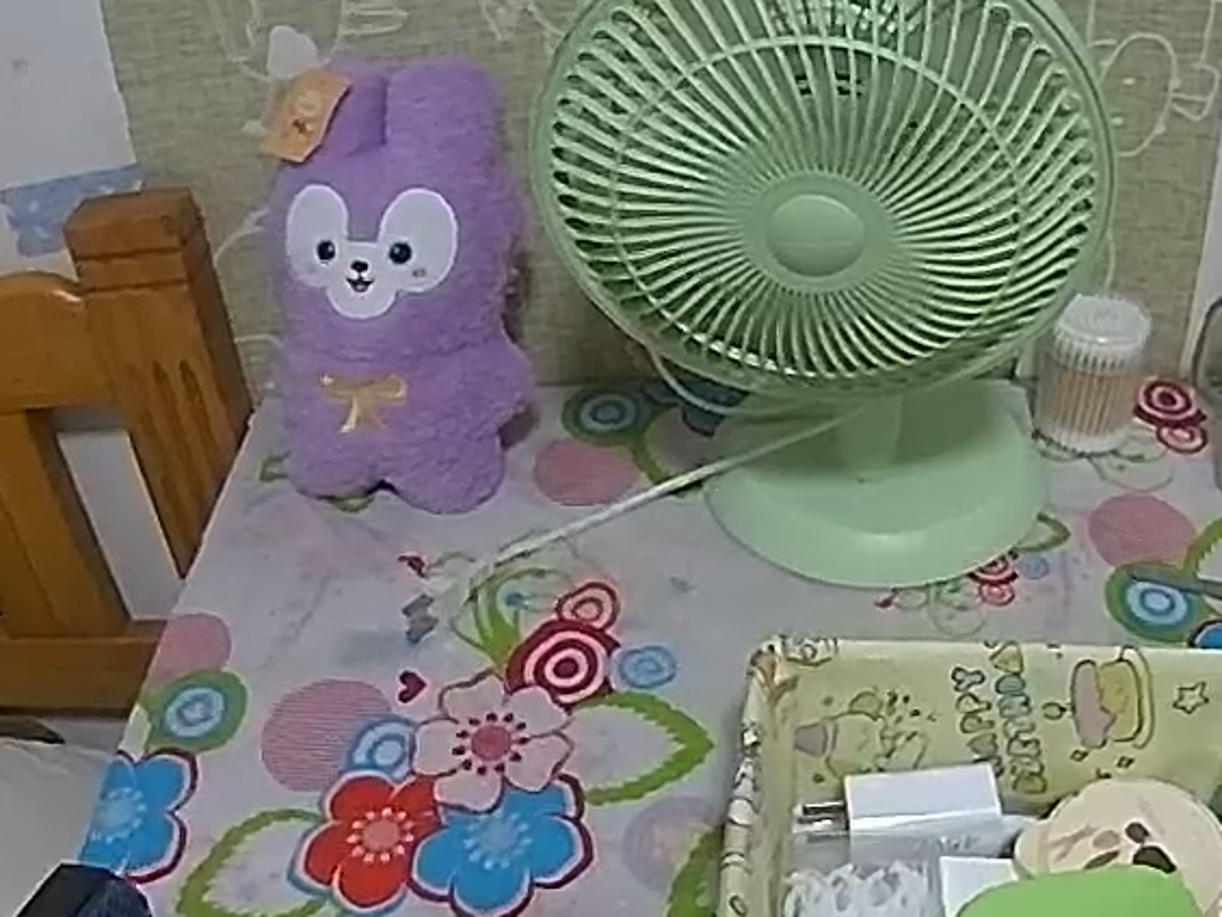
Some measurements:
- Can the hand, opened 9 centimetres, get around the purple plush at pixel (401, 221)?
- no
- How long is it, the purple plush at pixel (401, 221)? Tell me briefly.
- 22.2 centimetres or so.
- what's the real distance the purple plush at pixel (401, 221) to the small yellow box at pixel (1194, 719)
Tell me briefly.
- roughly 42.5 centimetres
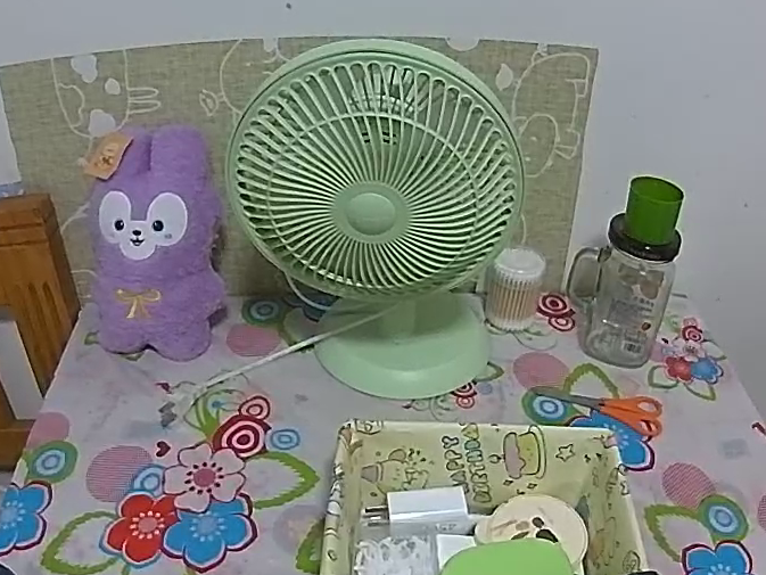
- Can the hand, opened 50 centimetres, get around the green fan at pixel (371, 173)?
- yes
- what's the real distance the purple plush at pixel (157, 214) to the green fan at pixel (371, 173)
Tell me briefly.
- roughly 25.8 centimetres
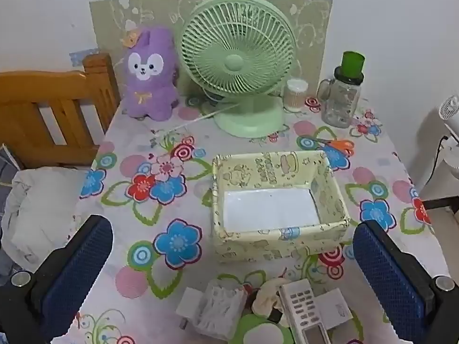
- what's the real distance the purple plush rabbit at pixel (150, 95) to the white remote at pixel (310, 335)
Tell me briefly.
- roughly 58.8 centimetres
